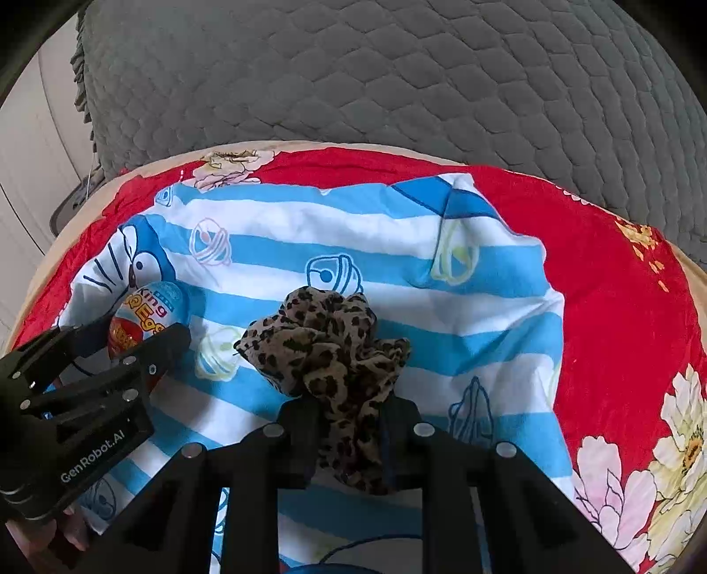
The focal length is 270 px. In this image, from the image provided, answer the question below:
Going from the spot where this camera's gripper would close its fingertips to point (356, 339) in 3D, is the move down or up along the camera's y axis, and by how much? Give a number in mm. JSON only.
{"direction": "up", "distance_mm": 25}

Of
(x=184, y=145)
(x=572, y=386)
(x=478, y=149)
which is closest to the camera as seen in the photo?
(x=572, y=386)

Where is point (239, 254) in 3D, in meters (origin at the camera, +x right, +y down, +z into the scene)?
(-0.072, -0.035, 0.160)

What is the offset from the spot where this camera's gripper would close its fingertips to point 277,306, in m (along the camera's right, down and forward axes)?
(-0.046, -0.038, 0.031)

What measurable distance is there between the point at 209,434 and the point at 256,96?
0.41 metres

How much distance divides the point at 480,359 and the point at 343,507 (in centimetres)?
9.3

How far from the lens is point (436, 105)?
261mm

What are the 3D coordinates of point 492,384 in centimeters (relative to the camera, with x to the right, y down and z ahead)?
(5.6, 3.0, 9.5)

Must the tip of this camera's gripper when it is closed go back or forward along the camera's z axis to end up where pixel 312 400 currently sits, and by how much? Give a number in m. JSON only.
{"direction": "back", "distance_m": 0.038}

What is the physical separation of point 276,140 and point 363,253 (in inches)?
12.48

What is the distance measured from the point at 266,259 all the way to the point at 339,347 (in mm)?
89

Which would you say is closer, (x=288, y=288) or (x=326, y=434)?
(x=326, y=434)

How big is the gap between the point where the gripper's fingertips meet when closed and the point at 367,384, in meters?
0.04

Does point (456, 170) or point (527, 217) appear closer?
point (527, 217)

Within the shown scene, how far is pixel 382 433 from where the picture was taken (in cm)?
8.0

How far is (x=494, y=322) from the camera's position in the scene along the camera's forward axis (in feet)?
0.36

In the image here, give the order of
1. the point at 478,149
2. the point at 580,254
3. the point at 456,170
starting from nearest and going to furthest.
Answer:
the point at 580,254 → the point at 456,170 → the point at 478,149

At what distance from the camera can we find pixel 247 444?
0.216ft

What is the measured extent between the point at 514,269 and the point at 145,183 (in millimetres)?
440

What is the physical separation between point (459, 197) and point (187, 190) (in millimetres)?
198

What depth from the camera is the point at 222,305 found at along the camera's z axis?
165 mm

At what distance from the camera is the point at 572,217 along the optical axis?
0.18 meters

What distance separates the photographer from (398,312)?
14.8cm

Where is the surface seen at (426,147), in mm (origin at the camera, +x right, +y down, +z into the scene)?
(100, -216, 308)

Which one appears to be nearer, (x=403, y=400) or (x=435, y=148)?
(x=403, y=400)

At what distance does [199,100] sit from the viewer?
11.19 inches

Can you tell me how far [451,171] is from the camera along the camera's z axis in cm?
23.6
